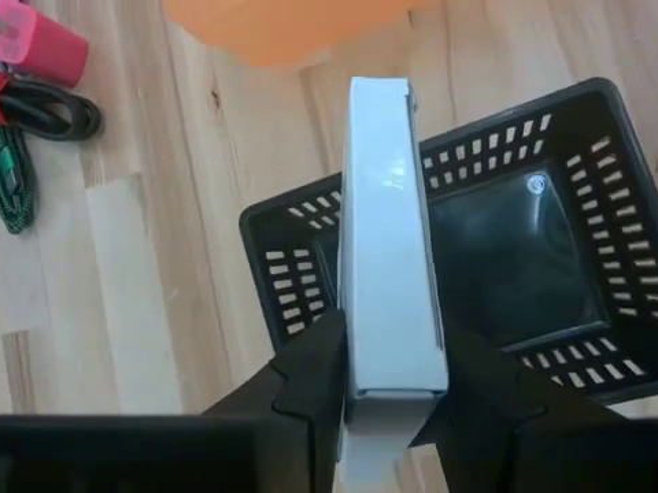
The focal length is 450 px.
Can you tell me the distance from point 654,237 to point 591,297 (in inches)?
1.94

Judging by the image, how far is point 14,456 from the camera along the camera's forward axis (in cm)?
3.7

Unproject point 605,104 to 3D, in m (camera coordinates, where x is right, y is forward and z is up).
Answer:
(0.103, 0.163, 0.053)

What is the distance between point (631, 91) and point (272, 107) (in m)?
0.181

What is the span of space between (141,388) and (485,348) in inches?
9.89

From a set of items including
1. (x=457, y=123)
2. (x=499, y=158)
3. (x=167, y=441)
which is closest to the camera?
(x=167, y=441)

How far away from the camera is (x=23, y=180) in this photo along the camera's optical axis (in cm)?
28.7

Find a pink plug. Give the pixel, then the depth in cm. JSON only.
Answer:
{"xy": [33, 43], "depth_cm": 25.7}

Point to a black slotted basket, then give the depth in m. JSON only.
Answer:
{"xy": [612, 247], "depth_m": 0.189}

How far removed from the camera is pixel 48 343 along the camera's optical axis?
0.297 metres

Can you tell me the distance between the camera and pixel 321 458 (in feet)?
0.226

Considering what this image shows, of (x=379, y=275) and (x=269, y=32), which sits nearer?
(x=379, y=275)

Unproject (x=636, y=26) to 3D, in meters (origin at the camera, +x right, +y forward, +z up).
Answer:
(0.144, 0.205, 0.103)

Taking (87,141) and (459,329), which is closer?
(459,329)

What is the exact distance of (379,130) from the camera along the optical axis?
0.304ft

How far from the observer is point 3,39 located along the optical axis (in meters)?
0.260

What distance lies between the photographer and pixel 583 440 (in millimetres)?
44

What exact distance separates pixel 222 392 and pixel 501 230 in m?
0.178

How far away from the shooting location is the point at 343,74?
0.244 m

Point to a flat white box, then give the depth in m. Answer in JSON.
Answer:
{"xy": [391, 233], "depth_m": 0.086}
